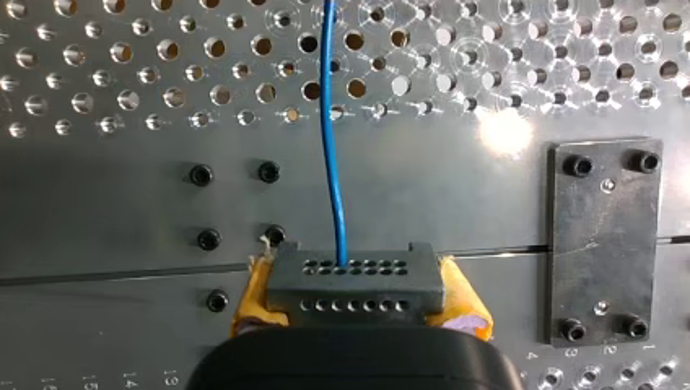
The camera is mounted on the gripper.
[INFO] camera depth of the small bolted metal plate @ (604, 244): 23.1 centimeters.
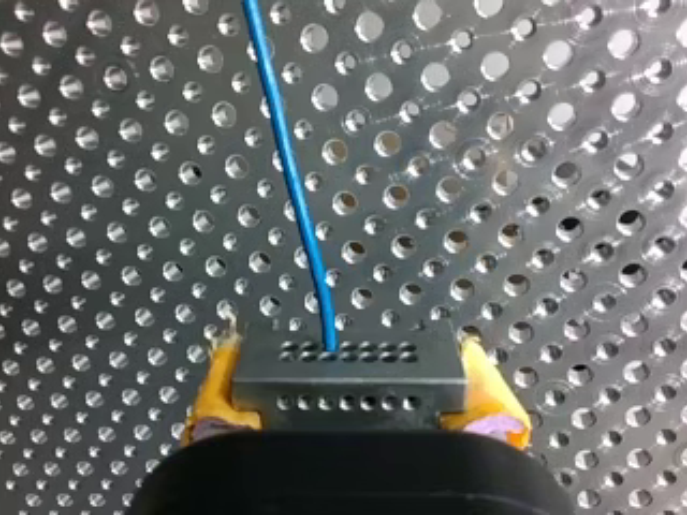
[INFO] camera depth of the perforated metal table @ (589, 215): 23.1 centimeters.
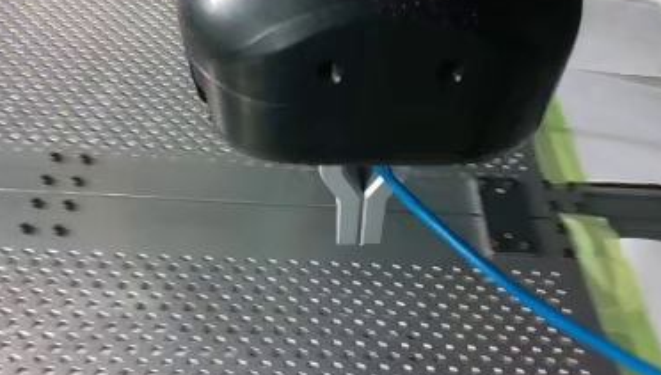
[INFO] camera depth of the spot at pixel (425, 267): 52.3 centimeters.
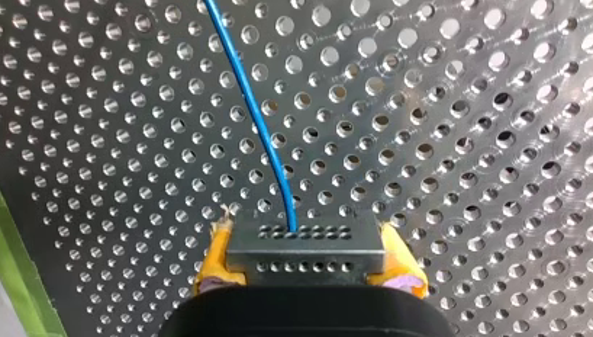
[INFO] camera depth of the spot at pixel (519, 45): 20.9 centimeters.
